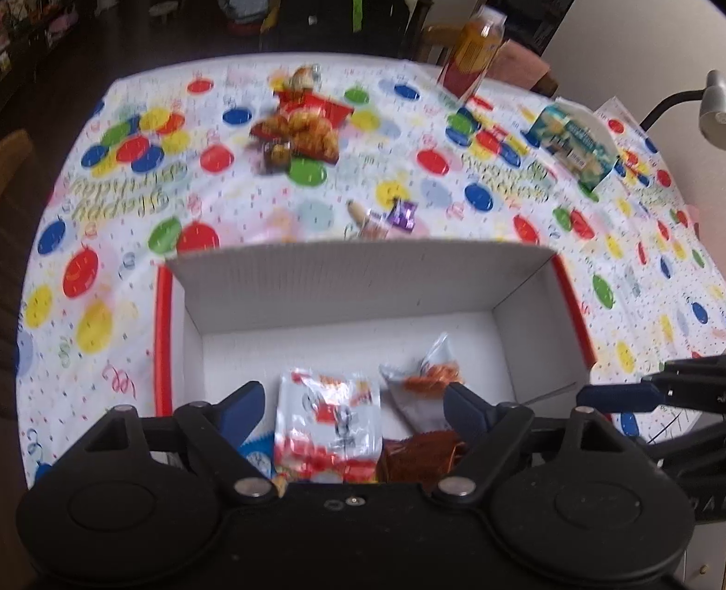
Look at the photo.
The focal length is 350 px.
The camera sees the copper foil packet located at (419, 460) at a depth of 21.1 centimetres.
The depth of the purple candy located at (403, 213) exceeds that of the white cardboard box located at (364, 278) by 12.8 centimetres.
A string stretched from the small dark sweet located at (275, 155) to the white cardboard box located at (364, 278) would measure 18.5 centimetres.
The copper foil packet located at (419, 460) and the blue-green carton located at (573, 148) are 55.8 centimetres apart.
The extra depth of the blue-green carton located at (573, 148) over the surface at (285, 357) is 21.4 centimetres.
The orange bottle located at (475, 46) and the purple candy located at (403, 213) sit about 33.6 centimetres from each other.
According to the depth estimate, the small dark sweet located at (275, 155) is 32.8 centimetres from the camera.
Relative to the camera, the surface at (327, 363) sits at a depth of 27.2 centimetres.
